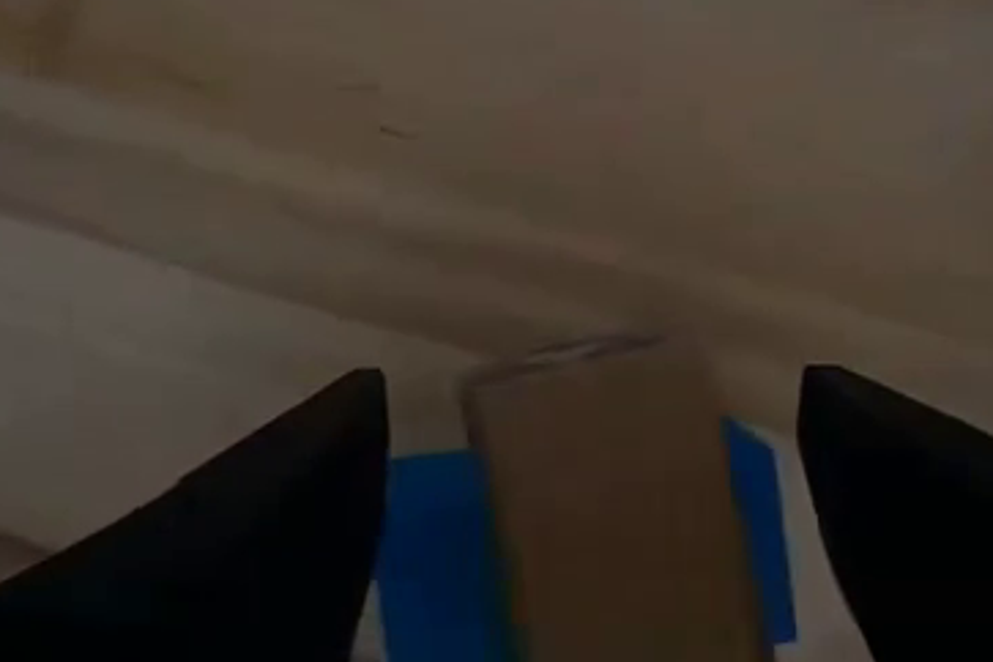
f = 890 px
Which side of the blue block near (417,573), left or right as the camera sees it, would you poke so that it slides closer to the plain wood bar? left
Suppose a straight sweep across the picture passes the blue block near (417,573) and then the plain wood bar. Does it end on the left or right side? right
